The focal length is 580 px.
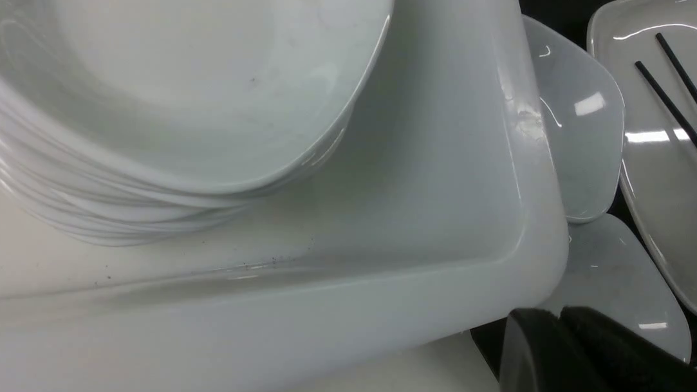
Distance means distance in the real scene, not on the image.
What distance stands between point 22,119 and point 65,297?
0.439ft

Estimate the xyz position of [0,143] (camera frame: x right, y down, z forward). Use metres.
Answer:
(-0.102, -0.015, 0.167)

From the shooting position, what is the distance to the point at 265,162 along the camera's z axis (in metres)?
0.167

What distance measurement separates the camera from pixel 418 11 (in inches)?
9.22

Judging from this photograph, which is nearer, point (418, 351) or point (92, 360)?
point (92, 360)

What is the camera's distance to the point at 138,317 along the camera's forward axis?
0.510ft

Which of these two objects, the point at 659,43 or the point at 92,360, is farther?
the point at 659,43

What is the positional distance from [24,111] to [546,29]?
34.6 cm

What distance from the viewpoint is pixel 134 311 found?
0.156 metres

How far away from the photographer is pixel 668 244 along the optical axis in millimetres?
411

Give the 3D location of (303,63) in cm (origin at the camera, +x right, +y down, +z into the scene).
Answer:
(-1.5, -4.3, 19.0)

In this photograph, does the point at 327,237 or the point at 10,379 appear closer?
the point at 10,379

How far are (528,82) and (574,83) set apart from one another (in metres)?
0.209

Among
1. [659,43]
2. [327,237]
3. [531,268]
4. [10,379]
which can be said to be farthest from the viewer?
[659,43]

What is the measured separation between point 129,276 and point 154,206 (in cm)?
11.8

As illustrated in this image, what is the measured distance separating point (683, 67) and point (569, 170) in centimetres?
16.3

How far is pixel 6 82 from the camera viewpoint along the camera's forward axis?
0.148m

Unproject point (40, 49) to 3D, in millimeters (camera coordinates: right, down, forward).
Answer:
(-89, -42, 166)

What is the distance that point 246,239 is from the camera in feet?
0.979

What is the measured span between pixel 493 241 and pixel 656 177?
279 millimetres

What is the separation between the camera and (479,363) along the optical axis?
13.28 inches

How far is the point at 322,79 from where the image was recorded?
0.185 m

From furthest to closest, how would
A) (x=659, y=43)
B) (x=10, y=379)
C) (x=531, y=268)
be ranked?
(x=659, y=43) → (x=531, y=268) → (x=10, y=379)
